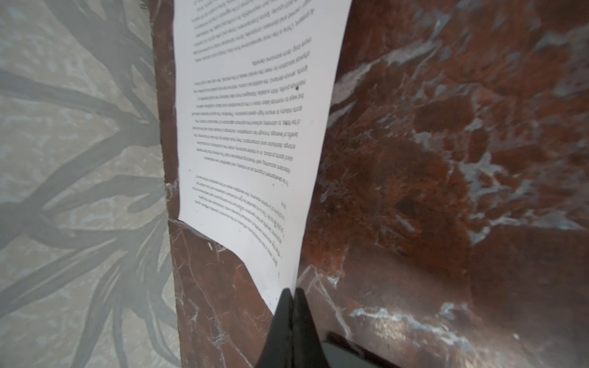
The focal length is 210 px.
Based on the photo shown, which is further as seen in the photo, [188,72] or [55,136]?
[55,136]

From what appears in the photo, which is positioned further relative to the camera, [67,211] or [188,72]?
[67,211]

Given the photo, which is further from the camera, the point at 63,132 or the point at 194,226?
the point at 63,132

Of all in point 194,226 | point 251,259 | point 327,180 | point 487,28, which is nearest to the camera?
point 487,28

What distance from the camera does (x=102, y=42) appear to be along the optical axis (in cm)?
27.0

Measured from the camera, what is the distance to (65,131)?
0.251 meters

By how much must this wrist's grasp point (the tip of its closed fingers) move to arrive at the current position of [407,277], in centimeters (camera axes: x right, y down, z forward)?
(5.6, -0.8, 0.7)

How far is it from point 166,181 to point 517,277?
0.309 m

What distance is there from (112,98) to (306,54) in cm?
30.4

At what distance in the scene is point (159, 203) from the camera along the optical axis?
1.107ft

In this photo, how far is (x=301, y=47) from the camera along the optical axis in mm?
124

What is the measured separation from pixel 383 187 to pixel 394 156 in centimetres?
1.5

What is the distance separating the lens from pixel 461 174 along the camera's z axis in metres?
0.085

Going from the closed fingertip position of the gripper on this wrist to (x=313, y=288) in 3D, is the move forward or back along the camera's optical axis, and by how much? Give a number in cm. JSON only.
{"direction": "forward", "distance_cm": 4.2}

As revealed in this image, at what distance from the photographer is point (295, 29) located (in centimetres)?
12.5

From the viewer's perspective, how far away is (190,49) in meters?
0.198

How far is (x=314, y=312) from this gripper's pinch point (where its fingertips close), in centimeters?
5.5

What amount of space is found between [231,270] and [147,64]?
316 millimetres

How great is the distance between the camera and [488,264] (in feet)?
0.270

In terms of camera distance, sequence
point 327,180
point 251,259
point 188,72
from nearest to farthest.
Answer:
point 327,180
point 251,259
point 188,72

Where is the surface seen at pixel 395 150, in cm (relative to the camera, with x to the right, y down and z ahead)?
(4.9, -1.5, 9.9)

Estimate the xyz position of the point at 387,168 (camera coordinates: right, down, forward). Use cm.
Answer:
(4.6, -0.7, 10.1)

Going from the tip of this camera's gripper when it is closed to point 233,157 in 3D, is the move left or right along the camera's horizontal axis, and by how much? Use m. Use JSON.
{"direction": "left", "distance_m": 0.050}

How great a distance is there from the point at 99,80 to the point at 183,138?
16.5 cm

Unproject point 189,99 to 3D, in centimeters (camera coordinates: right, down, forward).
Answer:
(-10.6, -8.0, 20.9)

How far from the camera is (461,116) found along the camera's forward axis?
0.272ft

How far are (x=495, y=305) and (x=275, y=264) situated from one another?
0.120 m
